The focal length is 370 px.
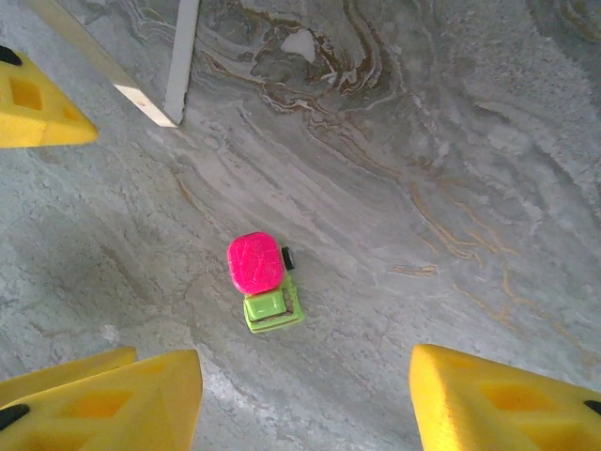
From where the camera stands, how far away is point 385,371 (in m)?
0.202

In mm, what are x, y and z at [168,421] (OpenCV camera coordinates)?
(-27, 40, 74)

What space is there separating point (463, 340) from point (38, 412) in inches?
7.69

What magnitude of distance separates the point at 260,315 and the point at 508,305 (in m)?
0.136

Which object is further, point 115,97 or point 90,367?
point 115,97

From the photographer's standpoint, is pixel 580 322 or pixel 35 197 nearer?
pixel 580 322

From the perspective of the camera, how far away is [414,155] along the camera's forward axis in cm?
21.0

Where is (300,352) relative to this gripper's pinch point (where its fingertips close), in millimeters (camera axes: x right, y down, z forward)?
(-2, 35, 111)

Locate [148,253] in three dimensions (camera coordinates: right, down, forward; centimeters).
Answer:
(-8.9, 1.6, 21.4)

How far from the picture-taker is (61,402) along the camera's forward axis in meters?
0.066

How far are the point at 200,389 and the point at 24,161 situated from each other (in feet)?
0.684

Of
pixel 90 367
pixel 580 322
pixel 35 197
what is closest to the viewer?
pixel 90 367

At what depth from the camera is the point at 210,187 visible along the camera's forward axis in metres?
0.215

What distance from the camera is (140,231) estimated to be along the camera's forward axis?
0.705ft

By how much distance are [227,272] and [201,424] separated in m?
0.086

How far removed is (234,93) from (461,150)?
0.450ft

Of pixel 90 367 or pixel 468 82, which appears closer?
pixel 90 367

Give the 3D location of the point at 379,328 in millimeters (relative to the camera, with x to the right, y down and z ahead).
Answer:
(43, 57, 204)

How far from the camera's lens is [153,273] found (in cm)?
21.3

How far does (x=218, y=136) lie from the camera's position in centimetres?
21.7

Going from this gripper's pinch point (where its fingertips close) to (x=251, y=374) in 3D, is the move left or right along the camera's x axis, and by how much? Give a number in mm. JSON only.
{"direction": "left", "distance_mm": 29}

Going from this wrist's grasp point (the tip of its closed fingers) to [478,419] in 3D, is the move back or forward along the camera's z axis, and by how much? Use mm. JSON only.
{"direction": "back", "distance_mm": 34}

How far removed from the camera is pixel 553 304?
0.200 metres

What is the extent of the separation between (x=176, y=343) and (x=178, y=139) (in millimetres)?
119

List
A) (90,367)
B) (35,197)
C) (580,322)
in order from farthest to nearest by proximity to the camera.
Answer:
1. (35,197)
2. (580,322)
3. (90,367)

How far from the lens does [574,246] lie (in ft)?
0.662

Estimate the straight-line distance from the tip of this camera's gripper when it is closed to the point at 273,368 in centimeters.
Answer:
12.1
